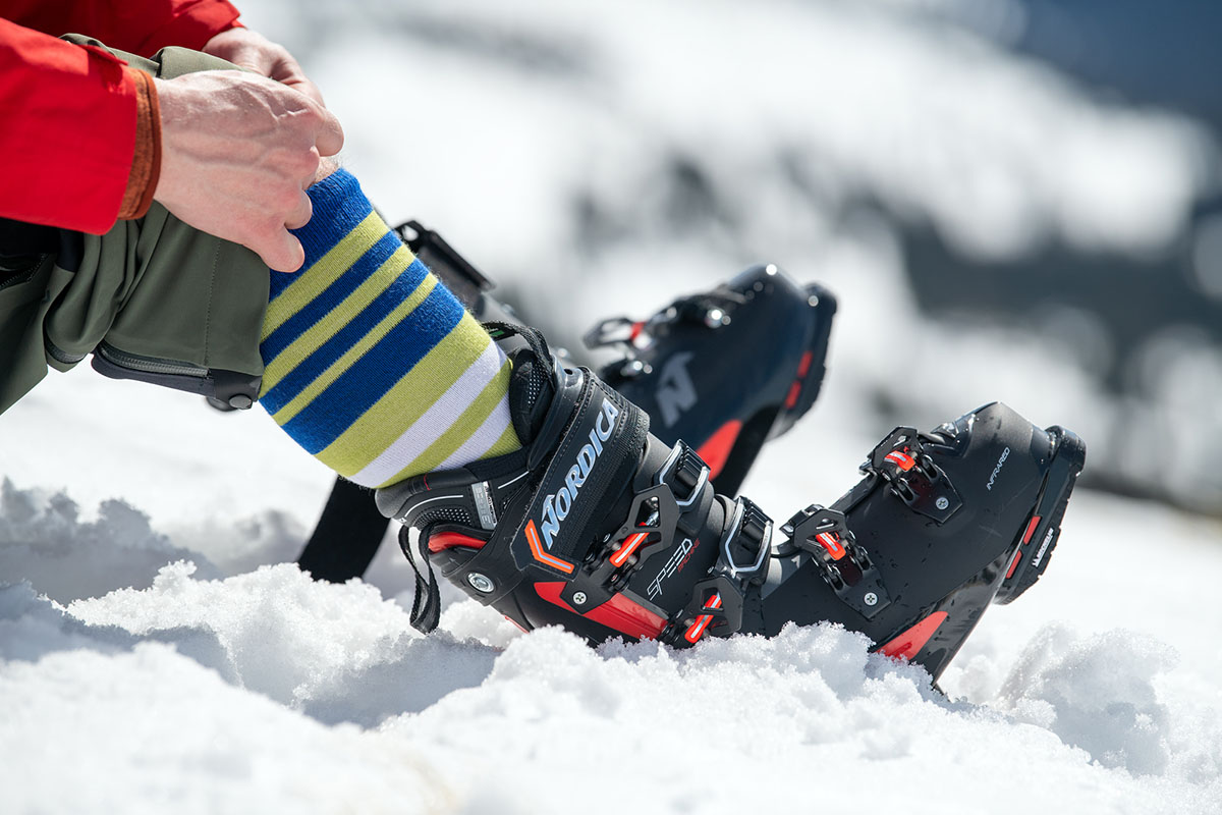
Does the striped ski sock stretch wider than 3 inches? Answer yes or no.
Yes

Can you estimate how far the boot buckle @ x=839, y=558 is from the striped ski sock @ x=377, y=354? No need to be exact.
12 inches

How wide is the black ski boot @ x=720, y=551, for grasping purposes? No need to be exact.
4 inches

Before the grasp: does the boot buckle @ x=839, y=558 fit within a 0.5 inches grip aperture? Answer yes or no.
No

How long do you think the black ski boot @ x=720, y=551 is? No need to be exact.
15 inches

